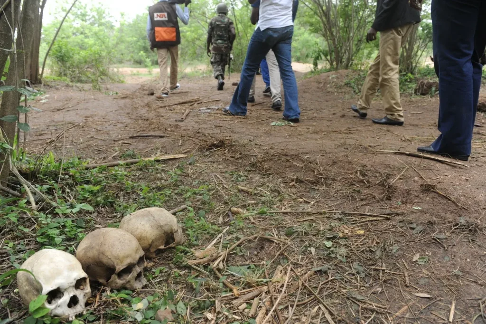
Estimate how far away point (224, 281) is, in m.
1.761
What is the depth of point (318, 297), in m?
1.689
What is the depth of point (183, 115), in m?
5.232
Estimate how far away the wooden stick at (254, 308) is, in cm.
164.2
